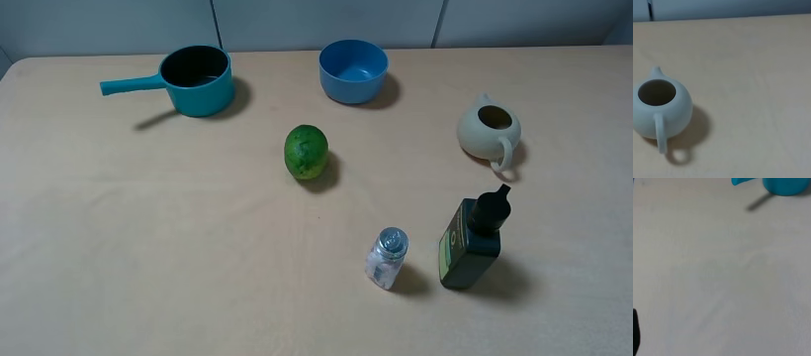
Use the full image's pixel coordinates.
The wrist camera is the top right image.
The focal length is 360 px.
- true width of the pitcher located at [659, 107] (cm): 8
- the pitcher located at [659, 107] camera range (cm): 44
